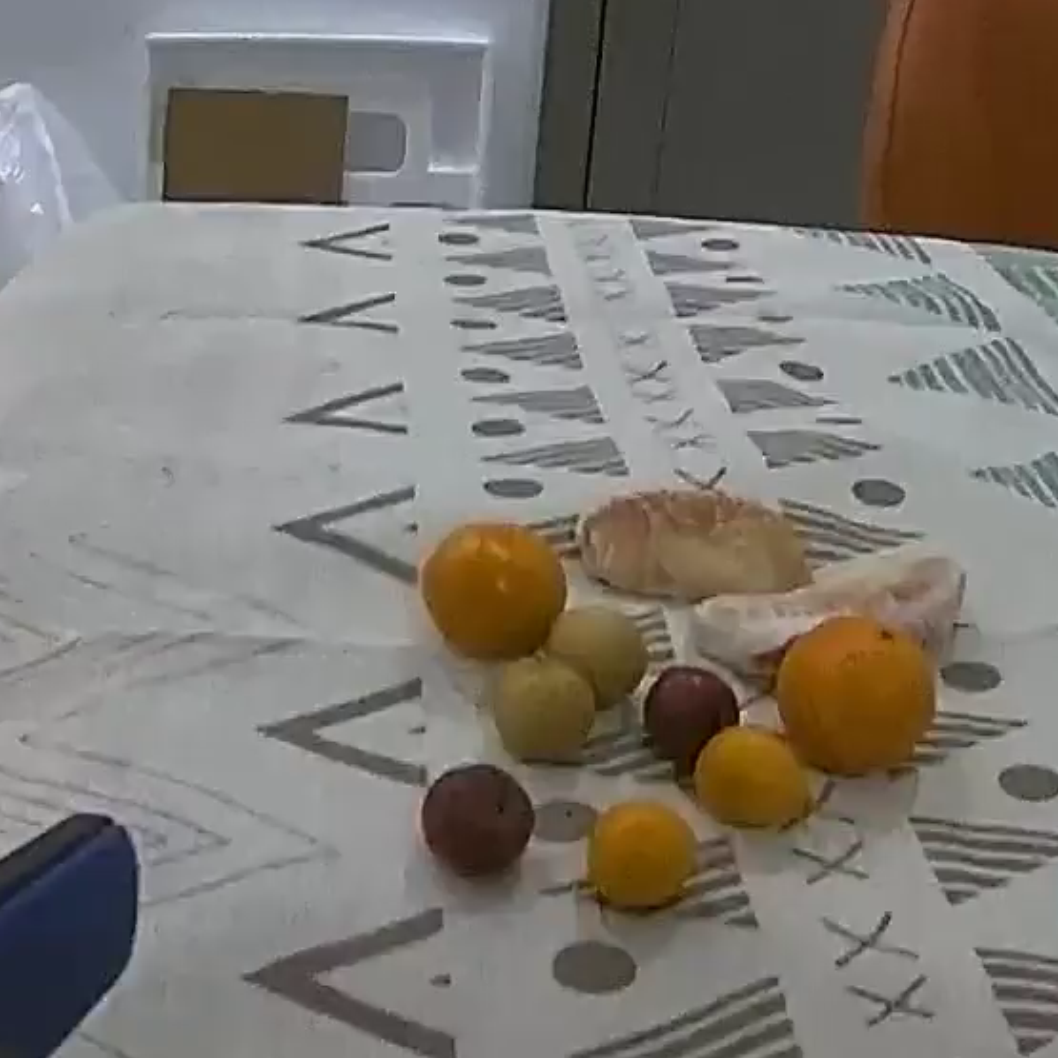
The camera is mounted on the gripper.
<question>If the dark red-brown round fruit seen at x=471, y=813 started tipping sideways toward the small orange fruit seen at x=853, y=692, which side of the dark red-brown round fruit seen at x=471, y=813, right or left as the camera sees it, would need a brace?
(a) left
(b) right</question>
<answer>b</answer>
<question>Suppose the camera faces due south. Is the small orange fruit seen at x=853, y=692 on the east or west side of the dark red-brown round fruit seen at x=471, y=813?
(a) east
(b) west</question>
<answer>b</answer>
